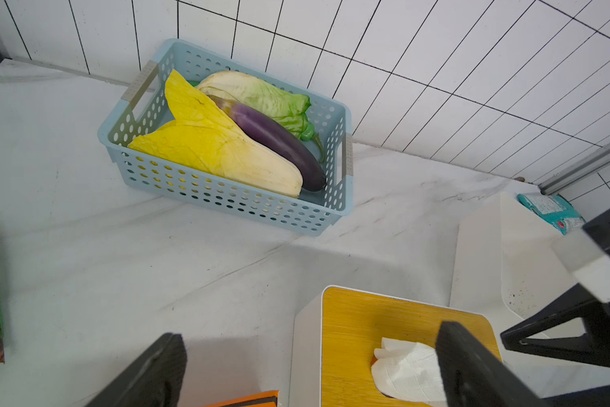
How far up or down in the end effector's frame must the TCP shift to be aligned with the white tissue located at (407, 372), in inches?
6.2 inches down
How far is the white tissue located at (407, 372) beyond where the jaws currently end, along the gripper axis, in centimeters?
Approximately 8.4 centimeters
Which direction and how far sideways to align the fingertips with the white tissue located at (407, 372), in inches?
3.9 inches to the right
